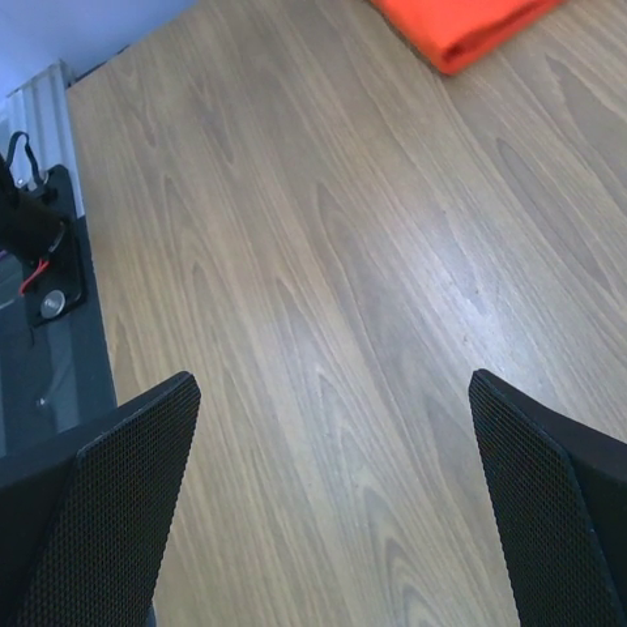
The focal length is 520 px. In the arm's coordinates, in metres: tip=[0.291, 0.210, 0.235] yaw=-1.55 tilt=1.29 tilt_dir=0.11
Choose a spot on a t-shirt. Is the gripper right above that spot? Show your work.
T-shirt: pixel (465, 29)
Spot straight below the gripper: (442, 469)
Error right in the image ≈ 0.054 m
Error up in the image ≈ 0.351 m
Image right, in the arm's axes = (cos(yaw), sin(yaw)) = (cos(-1.55), sin(-1.55)) = (0.021, -1.000)
Image up, in the arm's axes = (-sin(yaw), cos(yaw)) = (1.000, 0.021)
Move = error right · image right + error up · image up = 0.054 · (0.021, -1.000) + 0.351 · (1.000, 0.021) = (0.352, -0.047) m
Target = tip + move = (0.291, 0.210) + (0.352, -0.047) = (0.643, 0.163) m
Distance to move = √(0.352² + (-0.047)²) = 0.355 m
Lined up (within 0.02 m)? 0.355 ≥ 0.02, so no
